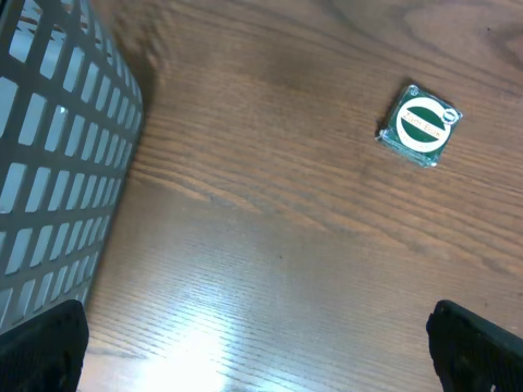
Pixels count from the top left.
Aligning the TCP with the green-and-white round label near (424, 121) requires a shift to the right.
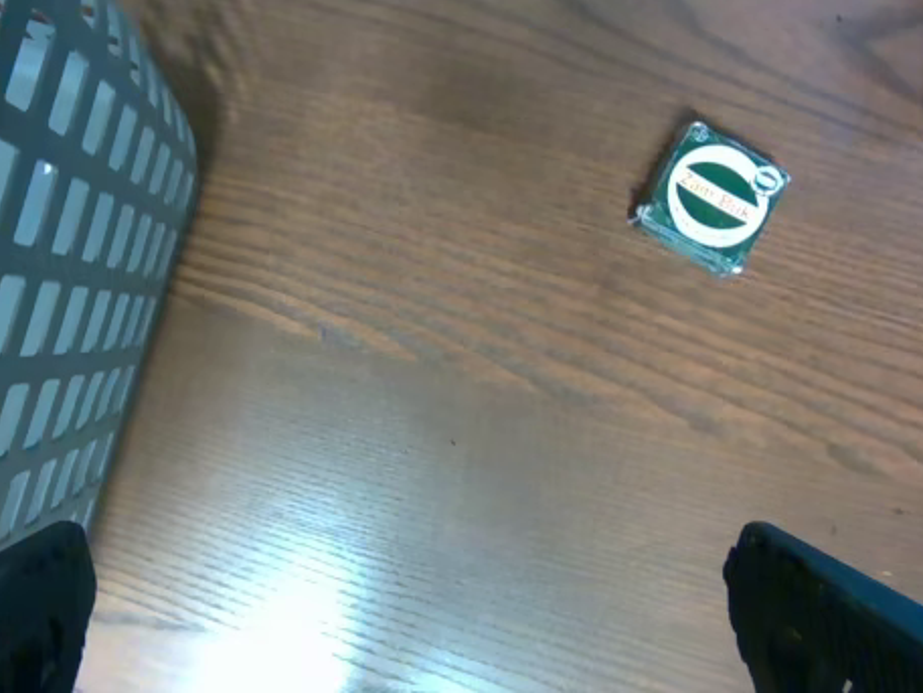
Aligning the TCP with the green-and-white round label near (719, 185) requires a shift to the right.
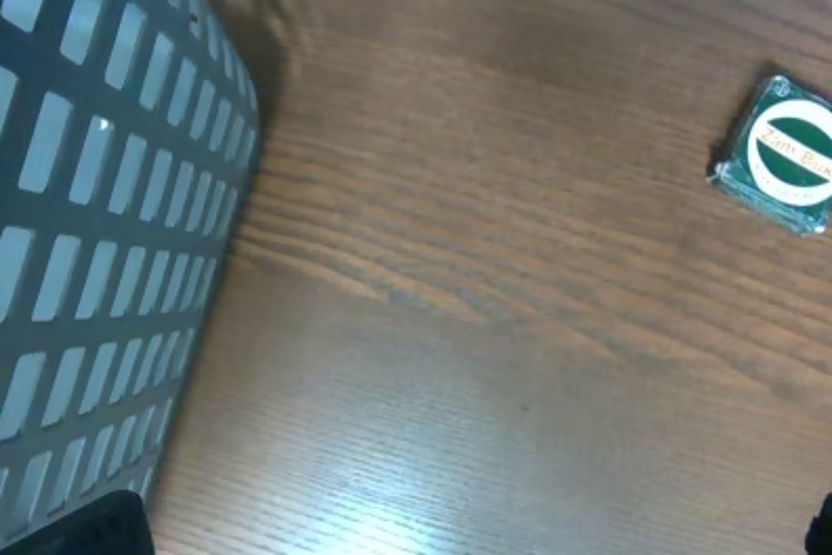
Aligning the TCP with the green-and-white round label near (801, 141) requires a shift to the right.
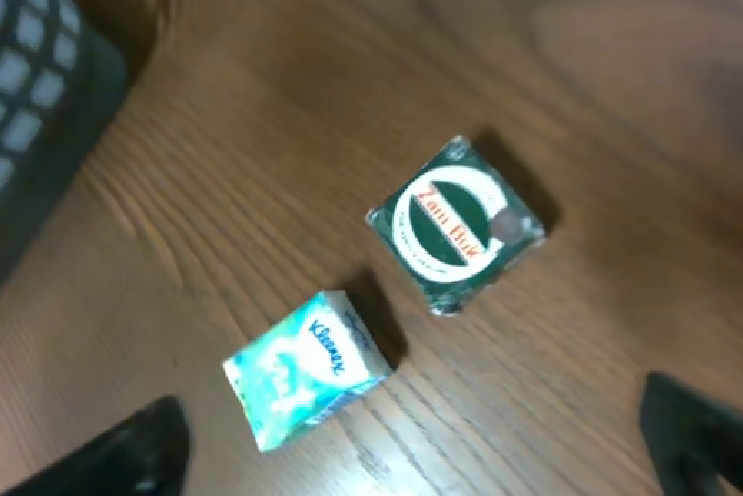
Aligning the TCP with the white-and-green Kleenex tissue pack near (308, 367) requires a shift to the left.
